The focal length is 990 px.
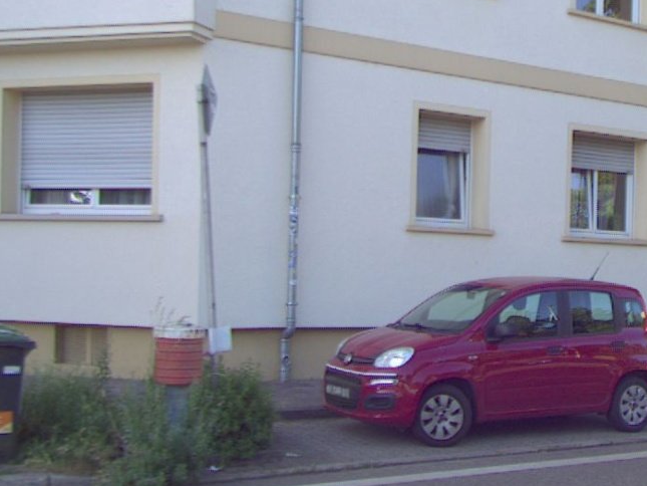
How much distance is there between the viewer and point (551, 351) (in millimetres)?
9490

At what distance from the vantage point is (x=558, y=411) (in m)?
10.8

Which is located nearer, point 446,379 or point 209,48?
point 446,379

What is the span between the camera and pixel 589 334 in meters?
9.71

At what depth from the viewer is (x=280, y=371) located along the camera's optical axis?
12139mm

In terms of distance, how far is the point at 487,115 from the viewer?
13.4m

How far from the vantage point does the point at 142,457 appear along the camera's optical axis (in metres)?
7.24

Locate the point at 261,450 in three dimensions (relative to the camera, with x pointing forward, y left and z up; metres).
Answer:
(8.25, 0.50, -1.65)

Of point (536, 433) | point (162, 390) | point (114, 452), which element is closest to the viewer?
point (114, 452)

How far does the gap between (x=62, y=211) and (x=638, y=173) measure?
836 centimetres

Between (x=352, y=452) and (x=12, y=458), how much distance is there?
8.73 feet

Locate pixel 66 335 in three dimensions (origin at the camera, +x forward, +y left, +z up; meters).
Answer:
(12.68, 3.11, -1.11)

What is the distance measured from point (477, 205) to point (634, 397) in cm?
409

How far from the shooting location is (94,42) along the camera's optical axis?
12.2 m

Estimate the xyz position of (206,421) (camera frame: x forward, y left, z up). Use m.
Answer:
(7.54, 0.86, -1.29)

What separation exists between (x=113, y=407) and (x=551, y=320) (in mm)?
4310

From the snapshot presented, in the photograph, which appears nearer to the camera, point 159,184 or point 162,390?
point 162,390

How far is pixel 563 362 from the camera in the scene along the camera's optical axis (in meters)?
9.52

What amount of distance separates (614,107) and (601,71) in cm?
56

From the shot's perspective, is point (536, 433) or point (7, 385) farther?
point (536, 433)

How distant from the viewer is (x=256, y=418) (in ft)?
27.3

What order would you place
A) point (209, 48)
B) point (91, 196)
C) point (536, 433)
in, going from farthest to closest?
point (91, 196)
point (209, 48)
point (536, 433)

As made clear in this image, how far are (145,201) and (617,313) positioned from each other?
553 centimetres
